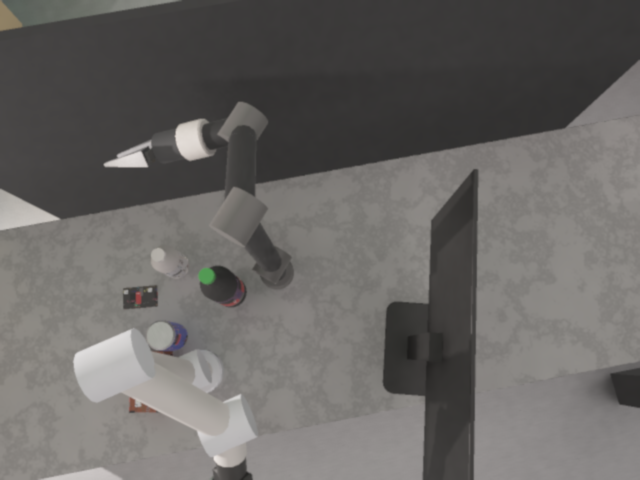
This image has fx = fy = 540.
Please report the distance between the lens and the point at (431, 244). 1.23 m
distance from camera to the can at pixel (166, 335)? 1.20 m
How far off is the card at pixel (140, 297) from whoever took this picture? 1.34 m
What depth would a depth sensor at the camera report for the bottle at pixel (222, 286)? 1.12 m
